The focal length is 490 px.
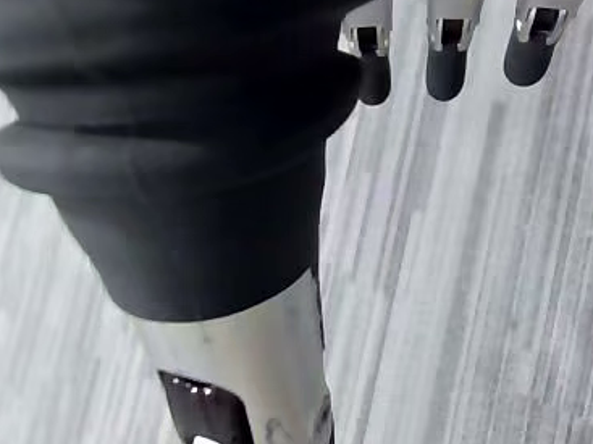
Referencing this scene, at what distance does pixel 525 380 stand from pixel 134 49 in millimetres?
587

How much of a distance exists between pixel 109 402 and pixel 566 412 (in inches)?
39.88

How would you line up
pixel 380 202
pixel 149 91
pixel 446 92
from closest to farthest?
pixel 149 91, pixel 446 92, pixel 380 202

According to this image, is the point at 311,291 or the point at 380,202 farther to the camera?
the point at 380,202

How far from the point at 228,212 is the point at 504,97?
618 mm

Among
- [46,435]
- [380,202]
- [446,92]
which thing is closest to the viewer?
[446,92]

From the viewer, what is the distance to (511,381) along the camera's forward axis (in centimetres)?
54.1

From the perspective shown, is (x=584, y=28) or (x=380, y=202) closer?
(x=584, y=28)

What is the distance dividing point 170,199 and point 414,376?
643mm

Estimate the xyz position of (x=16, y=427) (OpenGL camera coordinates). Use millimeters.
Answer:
(-785, -581, -1561)

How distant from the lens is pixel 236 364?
0.066 meters

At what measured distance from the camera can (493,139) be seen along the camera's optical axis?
0.593 meters

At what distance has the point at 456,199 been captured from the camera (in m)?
0.624

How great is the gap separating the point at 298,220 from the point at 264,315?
0.013 metres

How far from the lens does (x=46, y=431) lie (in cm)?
141.5

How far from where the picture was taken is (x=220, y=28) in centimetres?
4.6

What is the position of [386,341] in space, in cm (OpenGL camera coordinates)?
(12.7, -16.7, -68.0)

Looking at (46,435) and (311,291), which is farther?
(46,435)

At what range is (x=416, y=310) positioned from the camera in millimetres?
651

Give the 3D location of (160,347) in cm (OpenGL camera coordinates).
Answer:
(-1.7, -1.6, -6.8)

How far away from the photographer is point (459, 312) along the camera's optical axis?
1.968 feet

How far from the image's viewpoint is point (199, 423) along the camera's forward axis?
2.84 inches

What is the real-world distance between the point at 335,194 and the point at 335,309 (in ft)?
0.597
